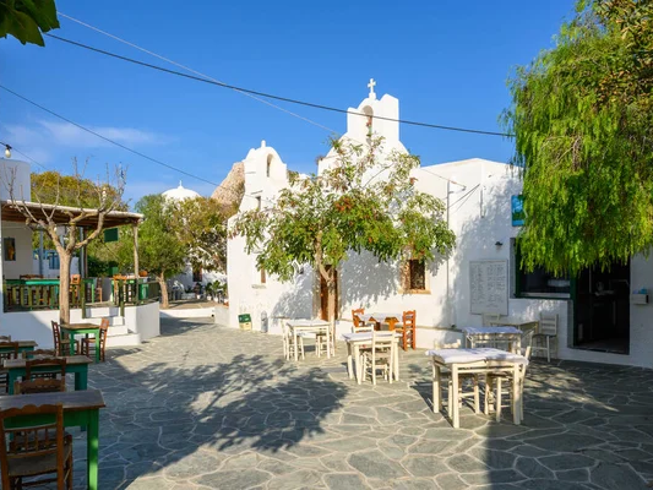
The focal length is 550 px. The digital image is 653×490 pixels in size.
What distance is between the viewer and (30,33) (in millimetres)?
2071

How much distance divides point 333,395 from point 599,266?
716cm

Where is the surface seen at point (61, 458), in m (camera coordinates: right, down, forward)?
(-1.90, 1.54, 4.00)

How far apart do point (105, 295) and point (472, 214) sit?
13535mm

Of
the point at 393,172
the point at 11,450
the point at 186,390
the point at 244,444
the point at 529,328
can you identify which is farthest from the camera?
the point at 393,172

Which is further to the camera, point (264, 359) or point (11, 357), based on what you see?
point (264, 359)

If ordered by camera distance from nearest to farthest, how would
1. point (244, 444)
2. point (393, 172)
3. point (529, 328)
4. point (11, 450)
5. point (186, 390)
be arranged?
point (11, 450) → point (244, 444) → point (186, 390) → point (529, 328) → point (393, 172)

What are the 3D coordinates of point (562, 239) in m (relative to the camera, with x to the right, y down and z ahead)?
(3.29, -0.08, 7.64)

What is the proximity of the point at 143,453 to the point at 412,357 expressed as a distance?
24.2 feet

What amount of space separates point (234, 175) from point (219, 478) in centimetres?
4282

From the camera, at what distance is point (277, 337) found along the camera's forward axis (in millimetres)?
17055

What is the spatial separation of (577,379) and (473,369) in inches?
143

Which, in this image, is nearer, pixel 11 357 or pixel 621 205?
pixel 621 205

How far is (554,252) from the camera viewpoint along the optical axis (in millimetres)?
7984

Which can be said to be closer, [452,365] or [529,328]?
[452,365]

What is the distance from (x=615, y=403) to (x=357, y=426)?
3.72m

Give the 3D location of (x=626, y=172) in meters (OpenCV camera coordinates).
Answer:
(3.70, -0.90, 6.75)

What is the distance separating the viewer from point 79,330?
1173cm

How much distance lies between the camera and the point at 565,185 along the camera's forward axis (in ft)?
23.8

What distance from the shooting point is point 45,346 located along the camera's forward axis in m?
14.1

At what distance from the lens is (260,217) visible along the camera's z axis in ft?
41.3

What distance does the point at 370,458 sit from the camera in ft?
18.5

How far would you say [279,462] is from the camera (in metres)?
5.55
